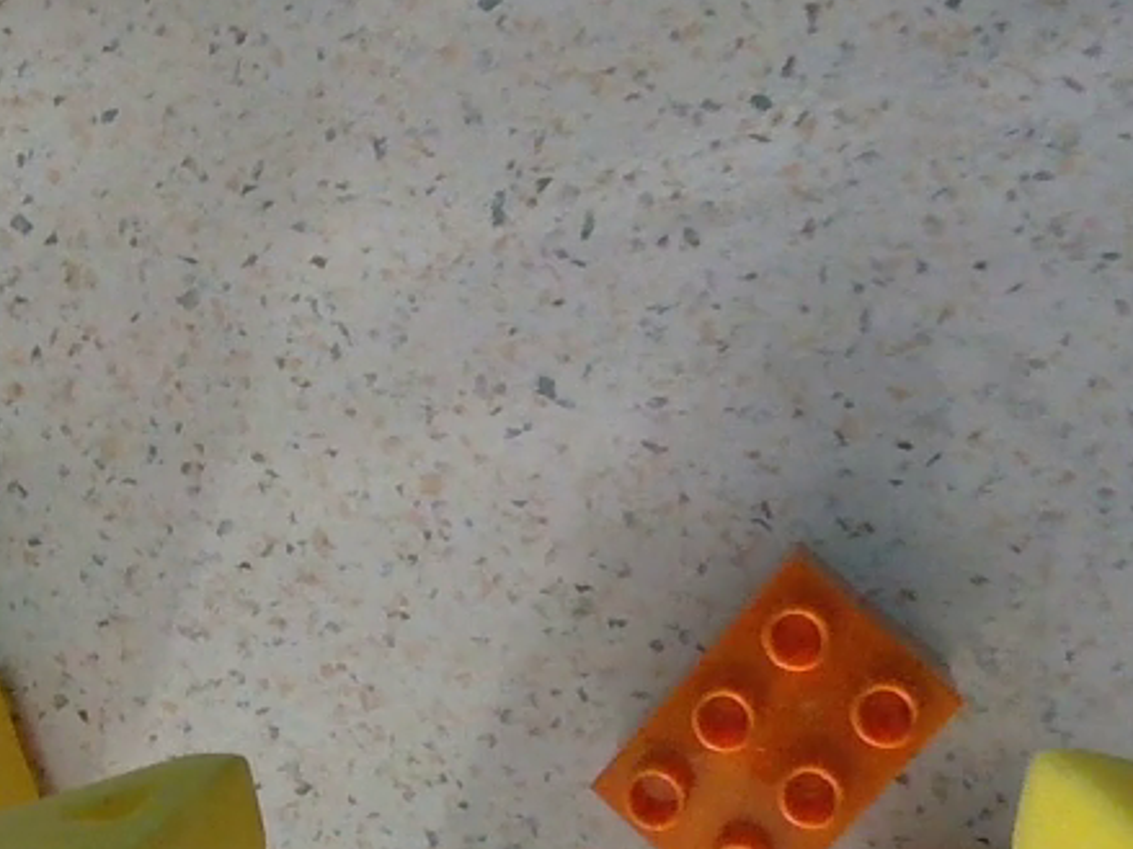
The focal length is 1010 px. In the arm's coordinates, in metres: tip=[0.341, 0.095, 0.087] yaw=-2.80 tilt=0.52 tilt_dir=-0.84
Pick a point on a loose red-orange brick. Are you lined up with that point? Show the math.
Loose red-orange brick: at (778, 759)
Going straight down, the gripper lands at: (715, 669)
Offset right in the picture ≈ 0.009 m
Offset up in the picture ≈ -0.014 m
Picture right, in the arm's axes = (cos(yaw), sin(yaw)) = (cos(-2.80), sin(-2.80)) = (-0.942, -0.335)
Picture up, in the arm's axes = (-sin(yaw), cos(yaw)) = (0.335, -0.942)
Move = offset right · picture right + offset up · picture up = 0.009 · (-0.942, -0.335) + (-0.014) · (0.335, -0.942) = (-0.013, 0.010) m
New position = tip + move = (0.341, 0.095) + (-0.013, 0.010) = (0.328, 0.105) m
Length of the move = √((-0.013)² + 0.010²) = 0.016 m
Lined up (within 0.02 m)? 0.016 < 0.02, so yes
